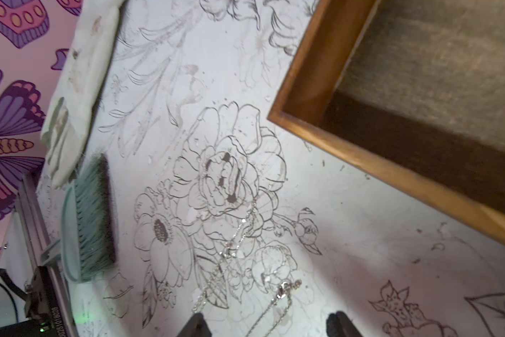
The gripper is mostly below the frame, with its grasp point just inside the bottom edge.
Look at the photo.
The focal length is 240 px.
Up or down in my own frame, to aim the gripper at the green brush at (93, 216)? It's down.
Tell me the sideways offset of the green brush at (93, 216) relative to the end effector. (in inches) 7.7 inches left, more or less.
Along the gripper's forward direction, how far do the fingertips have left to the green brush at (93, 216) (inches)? 6.4 inches from the fingertips.
